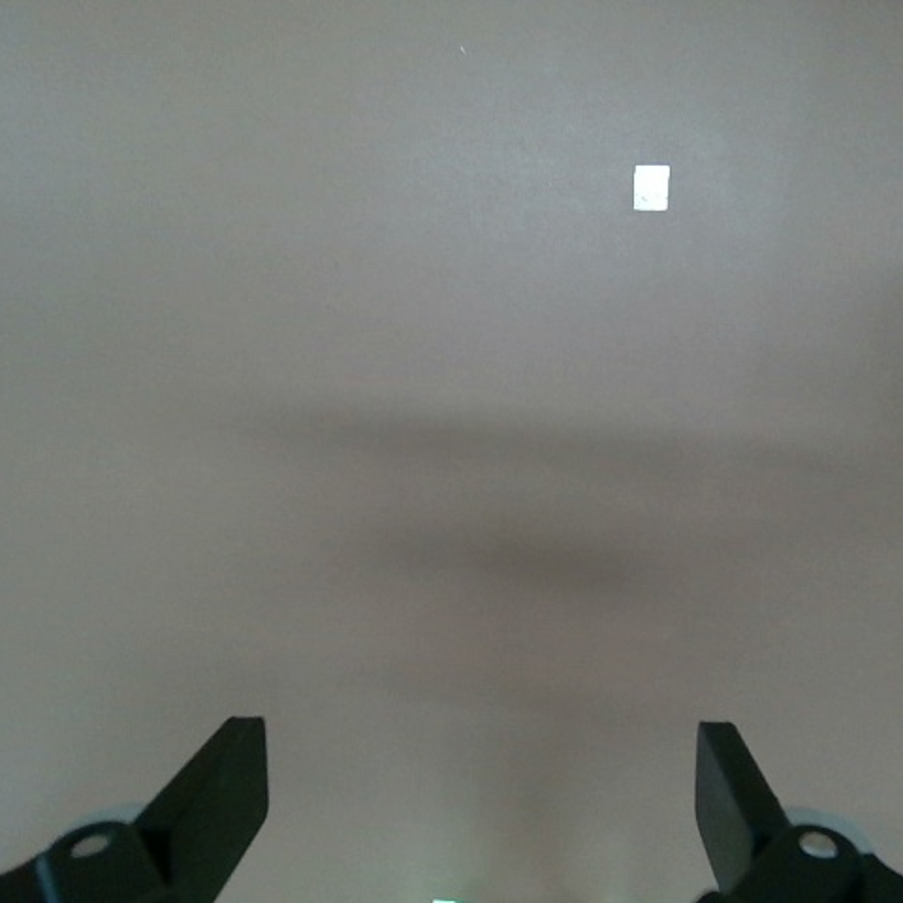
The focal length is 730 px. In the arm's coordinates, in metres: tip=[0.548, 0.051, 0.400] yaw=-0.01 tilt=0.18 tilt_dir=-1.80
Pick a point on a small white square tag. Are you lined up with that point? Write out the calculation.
Small white square tag: pixel (653, 189)
Going straight down, the gripper lands at: (537, 401)
Error right in the image ≈ 0.085 m
Error up in the image ≈ 0.153 m
Image right, in the arm's axes = (cos(yaw), sin(yaw)) = (cos(-0.01), sin(-0.01)) = (1.000, -0.010)
Image up, in the arm's axes = (-sin(yaw), cos(yaw)) = (0.010, 1.000)
Move = error right · image right + error up · image up = 0.085 · (1.000, -0.010) + 0.153 · (0.010, 1.000) = (0.087, 0.152) m
Target = tip + move = (0.548, 0.051) + (0.087, 0.152) = (0.635, 0.203) m
Length of the move = √(0.087² + 0.152²) = 0.175 m
Lined up (within 0.02 m)? 0.175 ≥ 0.02, so no
